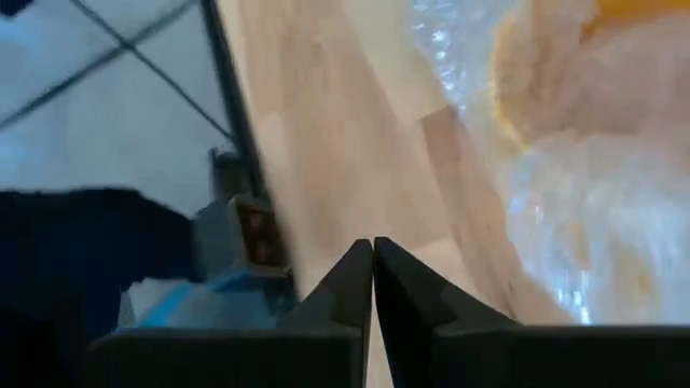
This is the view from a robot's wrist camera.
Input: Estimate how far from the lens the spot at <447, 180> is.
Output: 19.6 centimetres.
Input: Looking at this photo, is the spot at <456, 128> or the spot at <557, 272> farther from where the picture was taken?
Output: The spot at <456, 128>.
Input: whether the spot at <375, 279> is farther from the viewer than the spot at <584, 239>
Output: No.
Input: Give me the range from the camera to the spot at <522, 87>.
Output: 19.4 centimetres.
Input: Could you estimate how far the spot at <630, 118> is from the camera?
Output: 17.1 centimetres.
